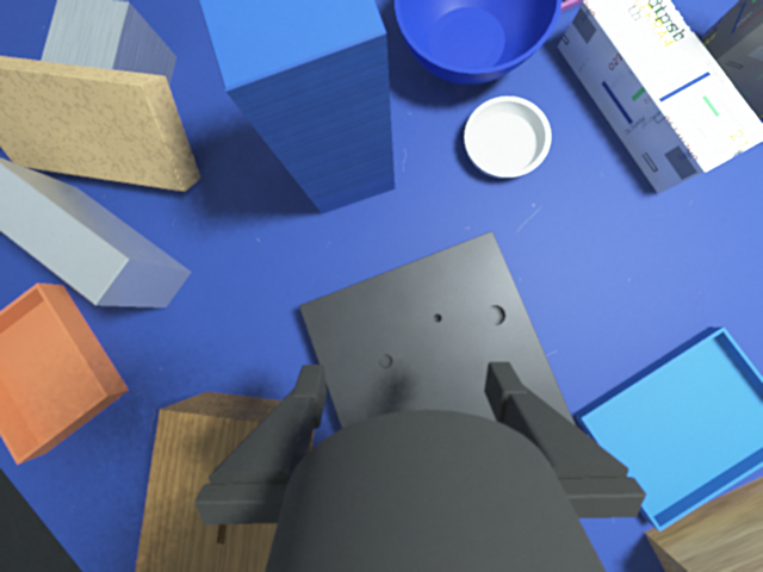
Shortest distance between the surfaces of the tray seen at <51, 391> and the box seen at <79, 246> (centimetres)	3.7
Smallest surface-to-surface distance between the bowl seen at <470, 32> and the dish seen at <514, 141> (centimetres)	1.3
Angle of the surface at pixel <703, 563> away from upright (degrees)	0
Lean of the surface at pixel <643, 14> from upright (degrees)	90
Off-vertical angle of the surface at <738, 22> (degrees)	0
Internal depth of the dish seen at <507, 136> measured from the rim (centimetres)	1.0
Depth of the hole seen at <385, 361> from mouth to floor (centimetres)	0.4
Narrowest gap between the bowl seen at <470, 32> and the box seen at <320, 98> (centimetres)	3.9
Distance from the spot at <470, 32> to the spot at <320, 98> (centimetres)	20.3
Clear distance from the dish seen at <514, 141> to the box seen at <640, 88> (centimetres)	4.7
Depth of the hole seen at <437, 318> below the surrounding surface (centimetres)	0.7
